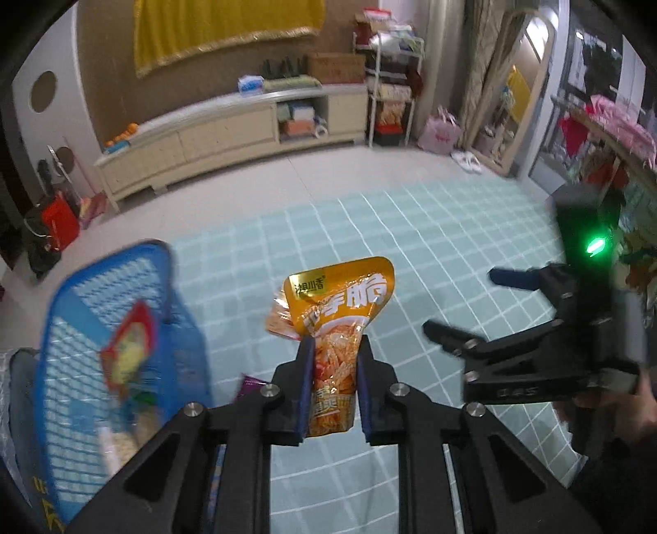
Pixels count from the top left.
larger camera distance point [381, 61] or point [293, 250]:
point [381, 61]
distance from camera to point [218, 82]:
107.4 cm
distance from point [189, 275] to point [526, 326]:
49.4 cm
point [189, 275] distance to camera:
31.8 cm
